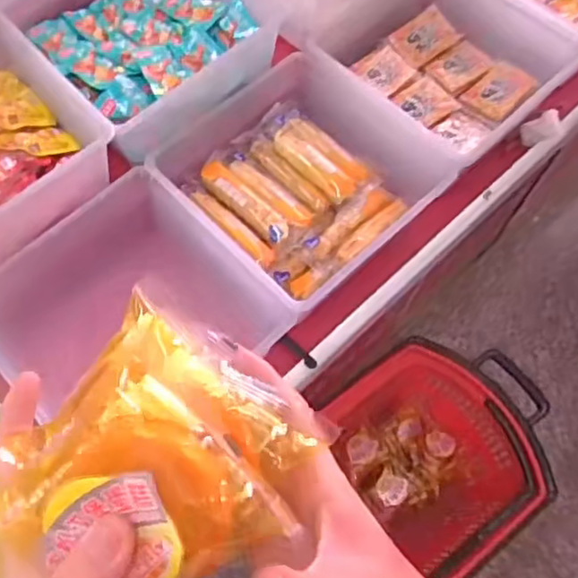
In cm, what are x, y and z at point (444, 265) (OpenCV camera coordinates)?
(38.7, -6.1, 165.3)

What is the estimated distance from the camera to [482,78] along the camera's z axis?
0.982 meters

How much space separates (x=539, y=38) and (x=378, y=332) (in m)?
0.619

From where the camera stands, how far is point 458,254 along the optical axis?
1692 mm

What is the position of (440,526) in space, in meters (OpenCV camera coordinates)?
(0.306, 0.483, 1.390)

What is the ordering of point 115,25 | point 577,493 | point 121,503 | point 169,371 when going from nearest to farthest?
point 121,503, point 169,371, point 115,25, point 577,493

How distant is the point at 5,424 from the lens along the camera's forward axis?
306 millimetres

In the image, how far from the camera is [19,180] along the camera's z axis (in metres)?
0.778

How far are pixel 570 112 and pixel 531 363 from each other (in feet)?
2.553

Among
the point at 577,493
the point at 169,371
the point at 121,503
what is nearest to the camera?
the point at 121,503

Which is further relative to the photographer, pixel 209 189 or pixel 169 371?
pixel 209 189

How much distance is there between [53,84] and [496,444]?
1.019m

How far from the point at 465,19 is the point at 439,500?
93.3 cm

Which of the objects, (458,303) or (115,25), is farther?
(458,303)

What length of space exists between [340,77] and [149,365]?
0.691 meters

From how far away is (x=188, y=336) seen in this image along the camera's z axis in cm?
28.2

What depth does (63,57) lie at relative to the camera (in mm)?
840

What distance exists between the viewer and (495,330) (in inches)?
64.54

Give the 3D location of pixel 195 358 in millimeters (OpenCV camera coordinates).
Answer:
(-41, 30, 278)

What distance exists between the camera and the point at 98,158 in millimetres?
774

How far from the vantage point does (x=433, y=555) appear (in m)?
1.388

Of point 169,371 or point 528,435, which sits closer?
point 169,371

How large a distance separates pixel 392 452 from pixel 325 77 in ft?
2.714
